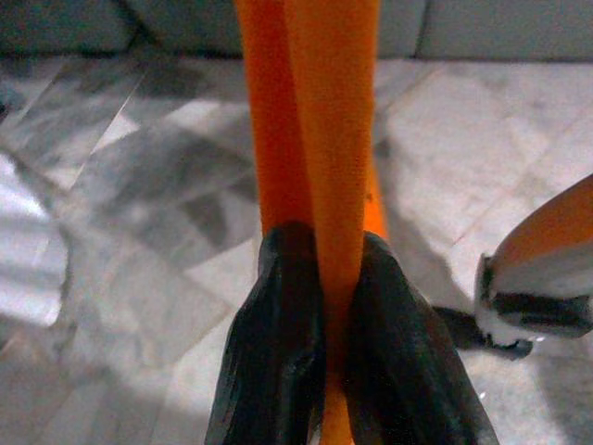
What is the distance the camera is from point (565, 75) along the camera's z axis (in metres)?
0.88

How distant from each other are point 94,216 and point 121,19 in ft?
1.71

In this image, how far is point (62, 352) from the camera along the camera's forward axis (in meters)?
0.76

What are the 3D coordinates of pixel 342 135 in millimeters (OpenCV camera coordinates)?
(7, -14, 61)

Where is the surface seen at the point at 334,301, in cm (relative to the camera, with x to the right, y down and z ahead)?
(0.7, 1.5, 6.8)

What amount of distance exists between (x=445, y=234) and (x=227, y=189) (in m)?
0.48

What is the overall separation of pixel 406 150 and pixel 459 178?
5.12 inches

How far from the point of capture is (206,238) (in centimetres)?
82.0

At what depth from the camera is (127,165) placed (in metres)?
0.93

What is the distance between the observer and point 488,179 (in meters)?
0.80

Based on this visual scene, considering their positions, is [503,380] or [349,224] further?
[503,380]

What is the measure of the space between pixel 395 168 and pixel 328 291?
80.7 cm

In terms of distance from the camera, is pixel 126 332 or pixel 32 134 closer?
pixel 126 332

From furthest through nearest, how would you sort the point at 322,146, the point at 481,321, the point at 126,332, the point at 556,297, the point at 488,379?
the point at 126,332 → the point at 488,379 → the point at 481,321 → the point at 556,297 → the point at 322,146

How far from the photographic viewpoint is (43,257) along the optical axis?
0.77m

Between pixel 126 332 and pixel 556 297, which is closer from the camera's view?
pixel 556 297

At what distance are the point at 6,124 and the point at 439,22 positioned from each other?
118.2 centimetres

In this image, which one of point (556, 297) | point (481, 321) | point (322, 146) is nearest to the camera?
point (322, 146)

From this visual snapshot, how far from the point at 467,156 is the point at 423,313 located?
0.86 metres

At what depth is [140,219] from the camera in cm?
86.4

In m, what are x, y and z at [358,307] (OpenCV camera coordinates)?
(0.010, 0.015, 0.065)

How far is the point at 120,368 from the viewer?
727mm

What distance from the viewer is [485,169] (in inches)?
31.89
